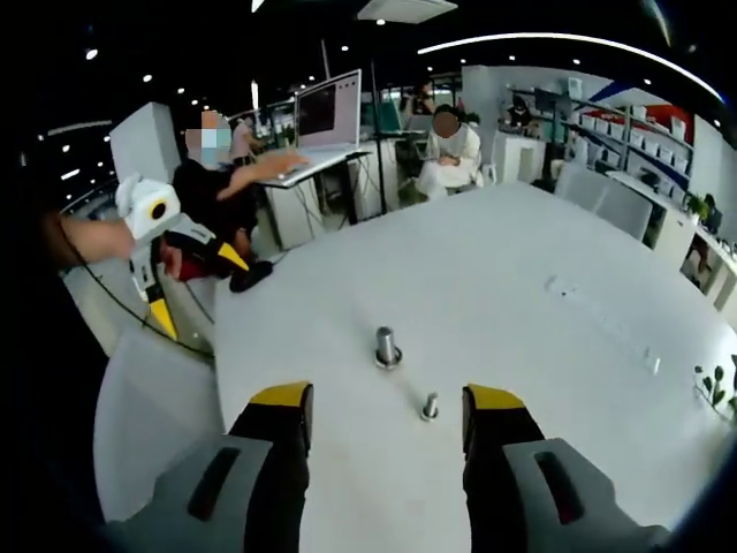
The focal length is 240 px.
<question>If I drew a straight line from pixel [320, 304] to pixel [378, 475], how long would it be?
[A] 432mm
[B] 127mm
[C] 191mm
[D] 287mm</question>
<answer>D</answer>
<question>Which of these is closer to the viewer: pixel [420, 442] or pixel [244, 383]?
[A] pixel [420, 442]
[B] pixel [244, 383]</question>
<answer>A</answer>
<question>Which has the larger depth value, pixel [325, 256] or pixel [312, 136]?
[A] pixel [312, 136]
[B] pixel [325, 256]</question>
<answer>A</answer>
<question>how far away is pixel [374, 204] from the camera in this shot
[A] 8264mm
[B] 2179mm
[C] 16092mm
[D] 4244mm</question>
<answer>B</answer>
<question>How much further from the lens than pixel [378, 475] is pixel [320, 304]?
[A] 130mm
[B] 214mm</question>
<answer>B</answer>
<question>Please estimate how far pixel [312, 136] lies from pixel [374, 204].
[A] 2283mm
[B] 1510mm</question>
<answer>B</answer>
